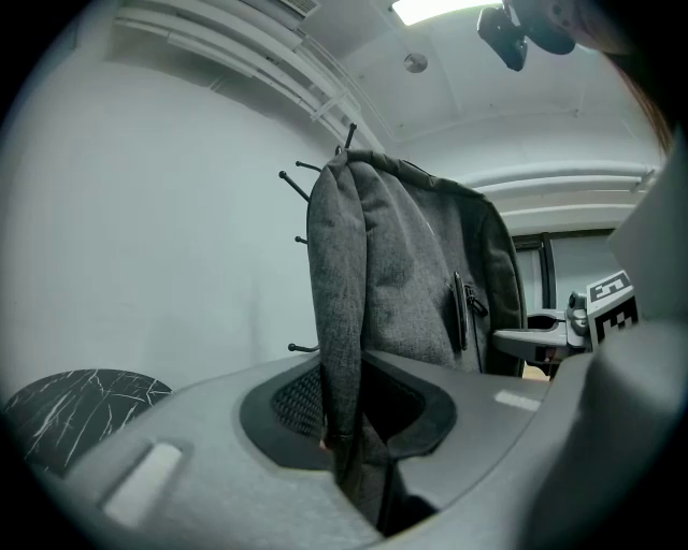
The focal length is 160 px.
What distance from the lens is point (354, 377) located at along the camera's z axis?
8.4cm

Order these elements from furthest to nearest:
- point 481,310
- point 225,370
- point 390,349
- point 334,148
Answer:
1. point 334,148
2. point 225,370
3. point 481,310
4. point 390,349

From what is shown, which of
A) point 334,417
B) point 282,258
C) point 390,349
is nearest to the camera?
point 334,417

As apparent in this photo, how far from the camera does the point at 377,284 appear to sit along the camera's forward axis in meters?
0.119

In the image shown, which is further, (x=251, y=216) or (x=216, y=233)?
(x=251, y=216)

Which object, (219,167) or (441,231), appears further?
(219,167)

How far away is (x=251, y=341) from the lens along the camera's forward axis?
86.7 cm

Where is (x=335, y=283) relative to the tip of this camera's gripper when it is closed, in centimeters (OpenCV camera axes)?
(-1.3, -4.7, -1.4)

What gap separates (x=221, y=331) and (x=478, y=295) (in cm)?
106.6

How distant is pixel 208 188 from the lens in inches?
28.13

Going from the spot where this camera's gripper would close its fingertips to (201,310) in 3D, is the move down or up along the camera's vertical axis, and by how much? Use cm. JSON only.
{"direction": "down", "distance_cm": 14.7}

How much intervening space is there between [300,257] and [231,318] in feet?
2.136

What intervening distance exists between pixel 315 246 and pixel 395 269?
6.3cm

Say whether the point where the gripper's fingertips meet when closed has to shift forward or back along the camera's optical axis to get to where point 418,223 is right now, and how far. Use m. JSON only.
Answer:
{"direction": "forward", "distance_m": 0.044}

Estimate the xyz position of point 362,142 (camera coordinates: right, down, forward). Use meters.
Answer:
(0.196, -1.415, 1.469)

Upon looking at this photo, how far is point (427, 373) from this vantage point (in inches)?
2.54

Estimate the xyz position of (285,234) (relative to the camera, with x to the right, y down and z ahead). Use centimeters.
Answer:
(-43.4, -28.1, 113.3)

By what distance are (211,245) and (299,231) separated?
2.123 ft

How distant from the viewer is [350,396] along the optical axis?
0.080 metres

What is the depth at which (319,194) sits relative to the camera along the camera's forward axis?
0.112 metres

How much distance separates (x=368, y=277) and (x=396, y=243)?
0.038m

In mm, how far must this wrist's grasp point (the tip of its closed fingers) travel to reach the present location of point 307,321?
1201

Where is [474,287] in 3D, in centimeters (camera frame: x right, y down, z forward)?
(15.9, 1.8, 16.8)

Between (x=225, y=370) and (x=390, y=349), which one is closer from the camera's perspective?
(x=390, y=349)

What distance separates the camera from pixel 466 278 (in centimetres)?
16.8

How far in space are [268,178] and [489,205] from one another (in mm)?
1299

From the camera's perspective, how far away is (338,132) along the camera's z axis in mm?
1288
